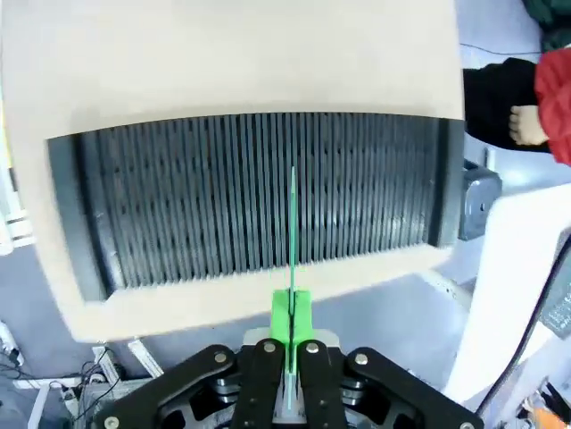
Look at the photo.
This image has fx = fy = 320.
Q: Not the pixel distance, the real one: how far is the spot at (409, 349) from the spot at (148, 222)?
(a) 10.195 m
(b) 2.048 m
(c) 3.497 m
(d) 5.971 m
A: b
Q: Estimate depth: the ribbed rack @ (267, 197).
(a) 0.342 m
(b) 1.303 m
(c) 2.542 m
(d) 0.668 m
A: a
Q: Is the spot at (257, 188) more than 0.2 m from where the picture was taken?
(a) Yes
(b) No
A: a
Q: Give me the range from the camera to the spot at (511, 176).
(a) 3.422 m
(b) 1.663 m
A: b
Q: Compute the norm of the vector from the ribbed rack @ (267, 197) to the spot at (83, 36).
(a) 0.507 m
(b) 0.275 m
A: b
